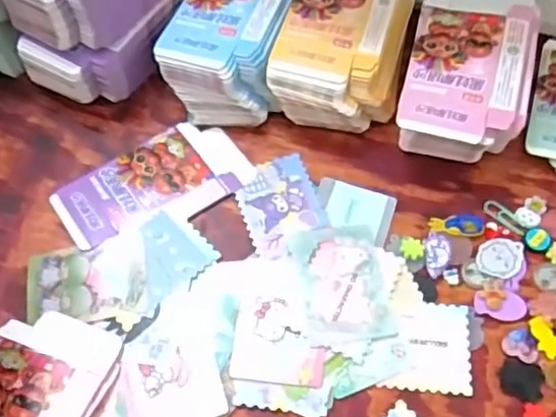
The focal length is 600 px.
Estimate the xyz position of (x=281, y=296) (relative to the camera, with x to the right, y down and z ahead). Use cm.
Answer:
(0.2, 6.4, 43.3)

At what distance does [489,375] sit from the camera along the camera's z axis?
1.343ft

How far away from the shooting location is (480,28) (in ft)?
1.557

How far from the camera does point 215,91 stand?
479 mm

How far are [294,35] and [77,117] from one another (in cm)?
20.1

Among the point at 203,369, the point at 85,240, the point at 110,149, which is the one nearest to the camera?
the point at 203,369

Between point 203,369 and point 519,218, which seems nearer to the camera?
point 203,369

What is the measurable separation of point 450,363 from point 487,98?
199 millimetres

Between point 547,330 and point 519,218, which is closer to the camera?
point 547,330

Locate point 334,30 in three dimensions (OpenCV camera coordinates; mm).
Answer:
(46, -145, 487)

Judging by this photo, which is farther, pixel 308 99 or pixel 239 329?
pixel 308 99

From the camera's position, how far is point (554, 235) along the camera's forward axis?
1.505ft

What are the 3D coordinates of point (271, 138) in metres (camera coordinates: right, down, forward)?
(-0.005, -0.059, 0.507)

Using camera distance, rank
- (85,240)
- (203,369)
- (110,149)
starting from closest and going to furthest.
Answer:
(203,369)
(85,240)
(110,149)

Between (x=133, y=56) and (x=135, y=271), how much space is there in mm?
184

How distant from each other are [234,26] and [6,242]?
0.817 ft

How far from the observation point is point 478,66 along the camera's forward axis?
1.518 ft

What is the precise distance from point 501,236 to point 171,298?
0.253m

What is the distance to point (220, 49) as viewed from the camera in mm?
483

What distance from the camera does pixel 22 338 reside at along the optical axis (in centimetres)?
41.6

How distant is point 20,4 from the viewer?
0.468 metres

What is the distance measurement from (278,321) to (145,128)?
0.210m

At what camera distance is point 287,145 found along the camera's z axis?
0.504 metres
